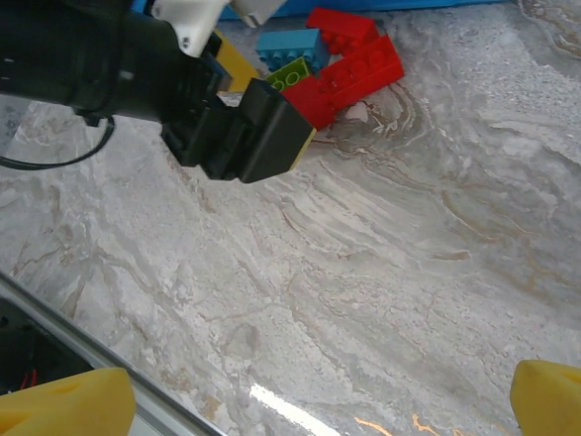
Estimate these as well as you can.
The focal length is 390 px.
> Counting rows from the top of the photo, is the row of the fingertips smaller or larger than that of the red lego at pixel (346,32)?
The row number is larger for the fingertips.
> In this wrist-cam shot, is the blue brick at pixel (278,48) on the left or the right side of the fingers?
The answer is left.
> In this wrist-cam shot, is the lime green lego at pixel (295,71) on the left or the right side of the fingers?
The answer is left.
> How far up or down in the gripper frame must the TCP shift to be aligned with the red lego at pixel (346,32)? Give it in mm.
Move 89 mm up.
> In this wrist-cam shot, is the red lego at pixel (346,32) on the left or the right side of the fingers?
The answer is right.
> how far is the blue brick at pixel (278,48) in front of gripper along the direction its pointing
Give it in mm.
Close to 318 mm.
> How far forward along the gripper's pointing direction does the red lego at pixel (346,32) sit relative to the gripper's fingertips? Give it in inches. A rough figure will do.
12 in forward.
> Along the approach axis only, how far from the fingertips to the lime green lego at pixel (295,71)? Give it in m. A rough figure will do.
Still 0.30 m.
